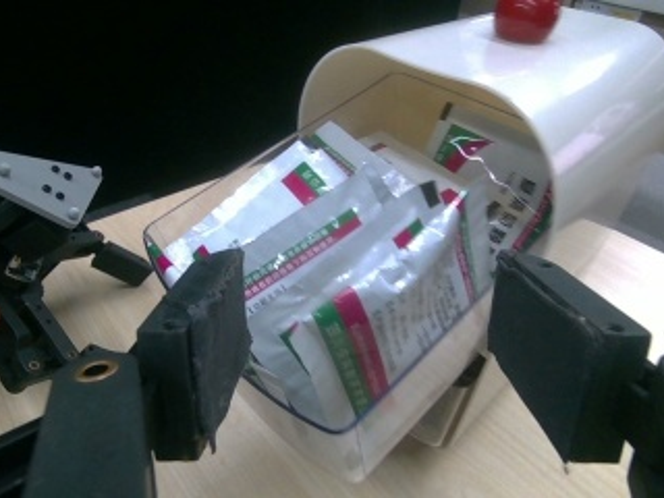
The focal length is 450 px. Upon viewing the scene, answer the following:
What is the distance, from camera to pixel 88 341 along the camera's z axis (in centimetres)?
31.0

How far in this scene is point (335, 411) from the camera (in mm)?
137

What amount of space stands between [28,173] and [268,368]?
18.7 centimetres

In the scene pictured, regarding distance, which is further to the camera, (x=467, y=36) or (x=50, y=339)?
(x=50, y=339)

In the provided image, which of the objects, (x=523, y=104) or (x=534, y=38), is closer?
(x=523, y=104)

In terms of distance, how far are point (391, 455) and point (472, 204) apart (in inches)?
6.98

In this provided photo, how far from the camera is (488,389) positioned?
24.1cm

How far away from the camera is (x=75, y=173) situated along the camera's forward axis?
0.259 m

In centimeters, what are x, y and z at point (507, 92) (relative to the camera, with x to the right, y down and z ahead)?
(5.7, -5.1, 14.7)

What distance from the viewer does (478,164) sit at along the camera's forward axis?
8.70 inches

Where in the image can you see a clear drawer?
[324, 413]

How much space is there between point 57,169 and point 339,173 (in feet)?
0.545

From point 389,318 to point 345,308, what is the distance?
1.7cm

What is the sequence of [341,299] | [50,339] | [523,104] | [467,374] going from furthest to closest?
[50,339] → [467,374] → [523,104] → [341,299]

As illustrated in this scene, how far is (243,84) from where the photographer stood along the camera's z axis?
85.0cm

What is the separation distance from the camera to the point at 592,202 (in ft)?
0.574

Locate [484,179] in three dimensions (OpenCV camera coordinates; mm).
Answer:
(74, -33, 218)

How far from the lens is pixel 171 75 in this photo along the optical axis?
0.744 m
